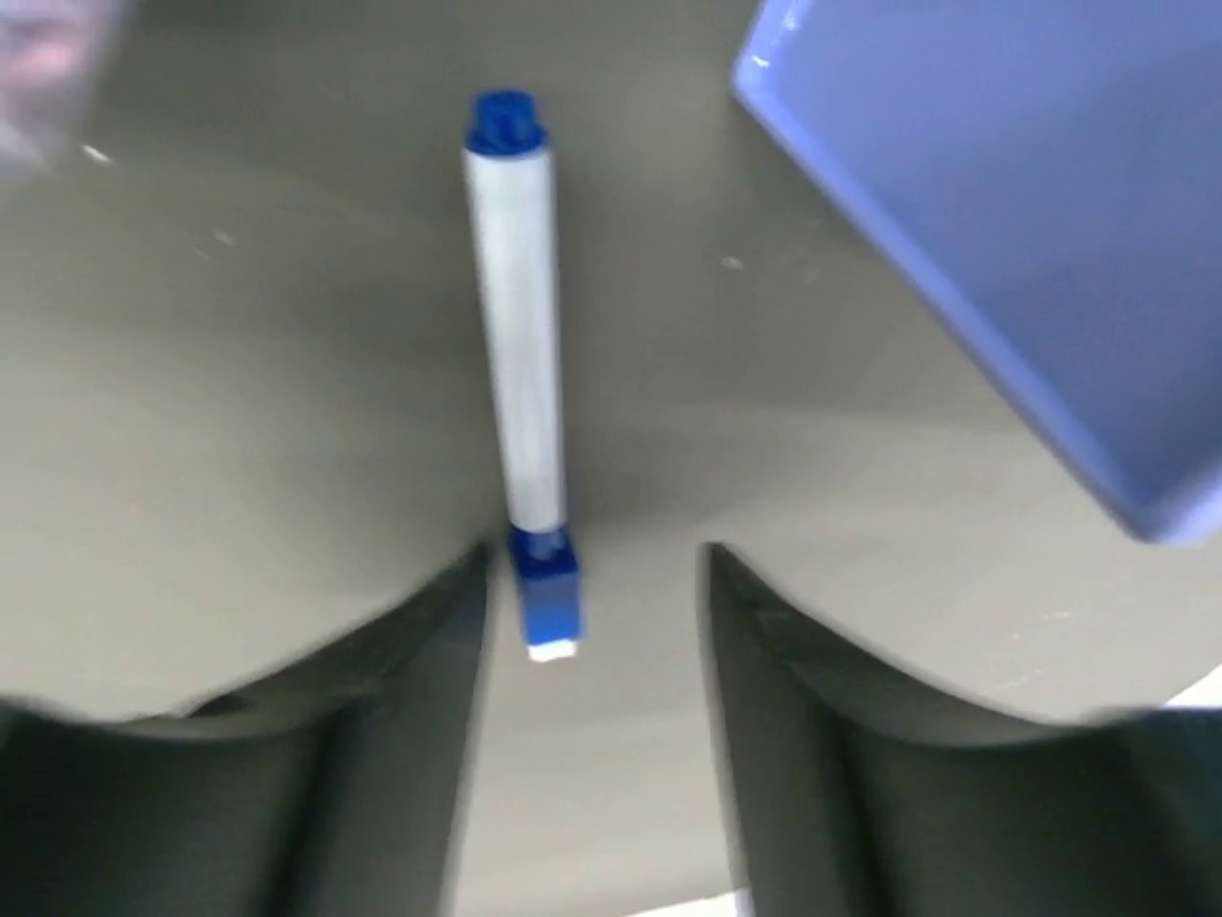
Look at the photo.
Is the white pen located at (516, 325) or is the purple bin located at (1032, 230) the farther one from the camera?
Answer: The white pen
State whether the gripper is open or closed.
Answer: Open
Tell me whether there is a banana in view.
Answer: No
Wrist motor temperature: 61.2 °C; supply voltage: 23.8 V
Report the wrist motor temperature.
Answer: The wrist motor temperature is 61.2 °C.
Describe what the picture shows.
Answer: A white and blue marker lies on a grayish surface between the tips of two dark gripper fingers, with part of a bluish-purple tray at the upper right.
